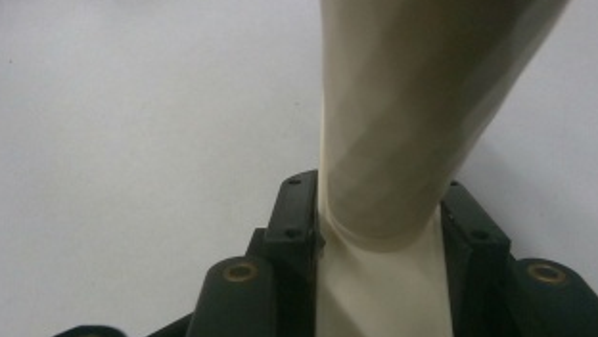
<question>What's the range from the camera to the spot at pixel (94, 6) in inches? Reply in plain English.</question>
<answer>Along the camera's viewing axis, the spot at pixel (94, 6) is 10.6 inches out.</answer>
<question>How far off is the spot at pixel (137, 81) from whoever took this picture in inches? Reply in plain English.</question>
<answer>The distance between the lens and the spot at pixel (137, 81) is 9.3 inches.</answer>
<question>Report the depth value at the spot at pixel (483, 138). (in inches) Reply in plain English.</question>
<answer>The distance from the camera to the spot at pixel (483, 138) is 7.5 inches.</answer>
